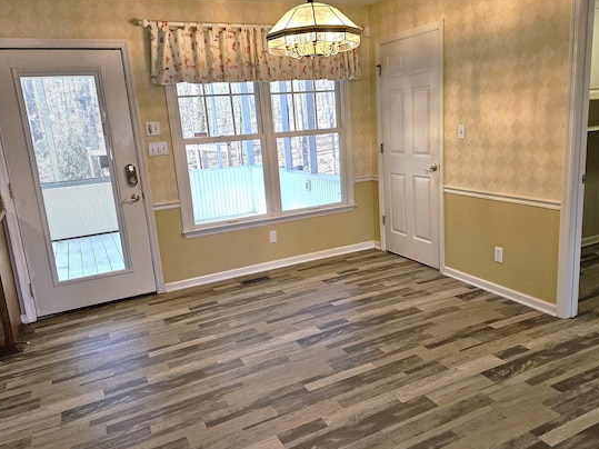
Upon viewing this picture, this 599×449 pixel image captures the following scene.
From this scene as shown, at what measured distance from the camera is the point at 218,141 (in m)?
4.10

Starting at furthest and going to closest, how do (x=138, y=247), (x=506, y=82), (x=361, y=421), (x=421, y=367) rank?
1. (x=138, y=247)
2. (x=506, y=82)
3. (x=421, y=367)
4. (x=361, y=421)

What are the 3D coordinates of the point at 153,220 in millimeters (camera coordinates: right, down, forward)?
(-1231, -34, 3978)

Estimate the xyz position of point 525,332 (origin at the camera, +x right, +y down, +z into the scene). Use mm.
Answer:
(1444, 693, 2957)

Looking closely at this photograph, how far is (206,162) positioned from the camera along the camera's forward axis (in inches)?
162

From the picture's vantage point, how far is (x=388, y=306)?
3.50 meters

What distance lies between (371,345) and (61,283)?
252cm

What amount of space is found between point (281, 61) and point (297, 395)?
2.85 metres

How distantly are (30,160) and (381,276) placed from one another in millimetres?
2976

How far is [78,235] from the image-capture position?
12.4 ft

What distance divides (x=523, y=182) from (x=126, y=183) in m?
3.05

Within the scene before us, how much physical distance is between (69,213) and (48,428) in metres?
1.84

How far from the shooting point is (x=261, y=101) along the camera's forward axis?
4.21m

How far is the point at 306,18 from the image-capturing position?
231 centimetres

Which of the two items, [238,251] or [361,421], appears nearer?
[361,421]

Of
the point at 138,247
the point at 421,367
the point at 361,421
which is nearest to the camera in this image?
the point at 361,421

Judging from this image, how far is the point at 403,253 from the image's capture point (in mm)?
4613

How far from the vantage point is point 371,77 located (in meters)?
4.60

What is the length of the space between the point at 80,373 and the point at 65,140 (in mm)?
1776

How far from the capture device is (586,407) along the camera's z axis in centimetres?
220

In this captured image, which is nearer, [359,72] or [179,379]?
[179,379]

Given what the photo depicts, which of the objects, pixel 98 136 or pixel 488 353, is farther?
pixel 98 136

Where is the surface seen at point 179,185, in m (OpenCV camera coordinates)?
(-1.03, -0.34, 4.03)
